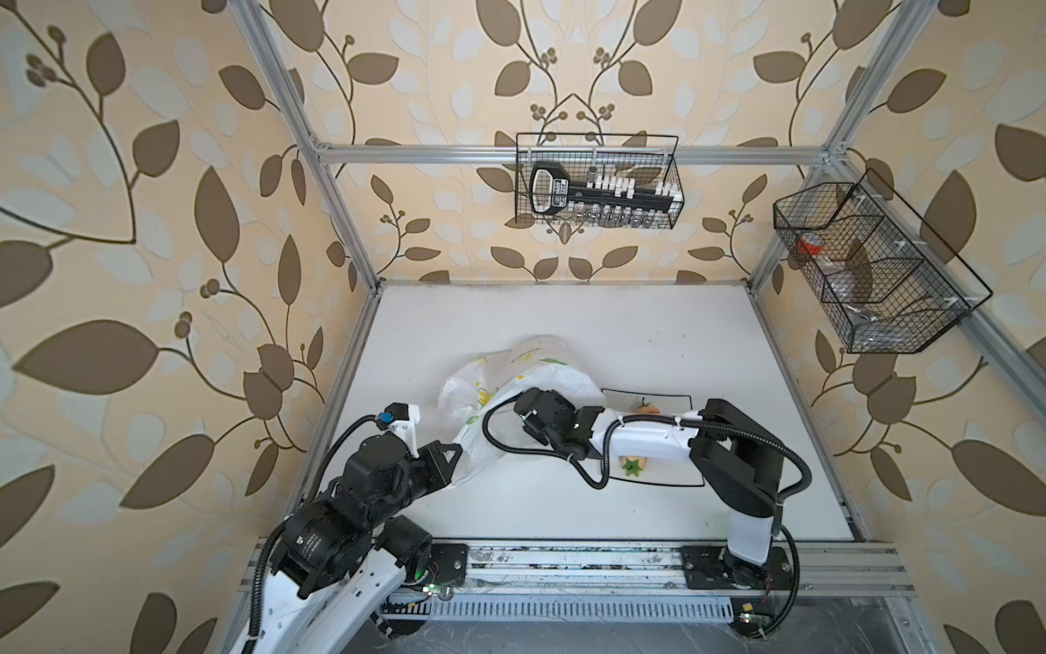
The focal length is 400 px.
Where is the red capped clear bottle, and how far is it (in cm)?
(813, 243), 89.5 cm
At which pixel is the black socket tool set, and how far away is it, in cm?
(552, 192), 86.3 cm
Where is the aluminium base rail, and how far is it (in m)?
(496, 583), 0.740 m
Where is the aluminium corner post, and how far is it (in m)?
(770, 259), 1.172 m
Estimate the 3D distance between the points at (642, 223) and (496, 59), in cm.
45.1
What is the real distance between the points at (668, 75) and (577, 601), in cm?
103.2
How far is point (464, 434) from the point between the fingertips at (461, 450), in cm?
2.8
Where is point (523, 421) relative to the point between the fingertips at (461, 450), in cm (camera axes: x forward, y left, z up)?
-0.3, -10.8, 5.1
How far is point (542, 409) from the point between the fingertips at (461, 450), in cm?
15.9
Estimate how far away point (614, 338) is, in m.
1.102
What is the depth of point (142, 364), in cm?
56.5
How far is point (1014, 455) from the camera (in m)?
0.582
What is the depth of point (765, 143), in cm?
93.0
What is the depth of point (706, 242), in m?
1.136
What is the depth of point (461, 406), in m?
0.796
